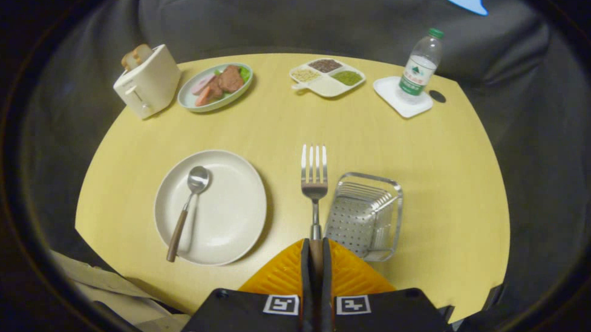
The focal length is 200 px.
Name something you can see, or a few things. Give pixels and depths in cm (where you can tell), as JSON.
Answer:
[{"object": "wire cutlery holder", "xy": [366, 215]}, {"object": "toaster", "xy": [146, 80]}, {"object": "white coaster", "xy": [401, 98], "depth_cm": 39.8}, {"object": "spoon", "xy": [187, 207], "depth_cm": 29.8}, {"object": "fork", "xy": [313, 175]}, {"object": "cream plate", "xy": [211, 207], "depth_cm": 31.7}]

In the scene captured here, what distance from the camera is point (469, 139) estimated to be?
34.2 cm

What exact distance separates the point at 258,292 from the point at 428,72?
0.457 meters

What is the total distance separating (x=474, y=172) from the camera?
12.00 inches

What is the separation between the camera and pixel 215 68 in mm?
497

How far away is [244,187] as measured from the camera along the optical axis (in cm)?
32.6

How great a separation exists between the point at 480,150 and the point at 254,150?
529 mm

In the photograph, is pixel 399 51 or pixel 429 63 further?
pixel 399 51

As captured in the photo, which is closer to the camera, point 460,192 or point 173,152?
point 460,192

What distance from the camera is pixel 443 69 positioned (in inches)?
17.64

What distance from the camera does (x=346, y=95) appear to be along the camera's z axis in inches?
16.97

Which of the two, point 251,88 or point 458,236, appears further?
point 251,88

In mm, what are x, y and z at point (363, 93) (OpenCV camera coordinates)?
(161, -203, 430)

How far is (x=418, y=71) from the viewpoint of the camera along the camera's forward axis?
0.990 ft

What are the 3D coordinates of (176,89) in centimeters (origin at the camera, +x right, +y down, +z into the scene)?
(-39.7, -28.4, 51.9)

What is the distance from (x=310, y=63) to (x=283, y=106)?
0.666ft

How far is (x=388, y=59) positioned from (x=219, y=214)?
0.699 m

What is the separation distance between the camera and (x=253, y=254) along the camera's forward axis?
0.932 feet
